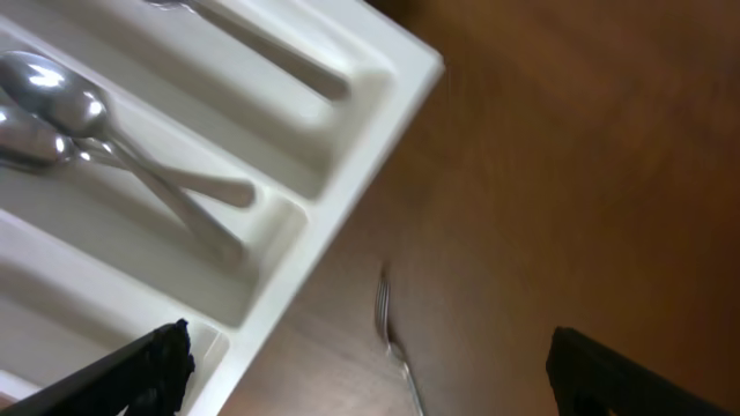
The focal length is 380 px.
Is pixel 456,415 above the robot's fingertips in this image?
No
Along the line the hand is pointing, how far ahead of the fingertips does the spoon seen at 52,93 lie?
About 18.3 cm
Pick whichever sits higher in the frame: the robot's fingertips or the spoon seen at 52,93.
The spoon seen at 52,93
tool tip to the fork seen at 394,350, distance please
About 23.6 cm
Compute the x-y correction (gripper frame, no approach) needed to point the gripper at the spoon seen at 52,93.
Left 21.0 cm, up 3.7 cm
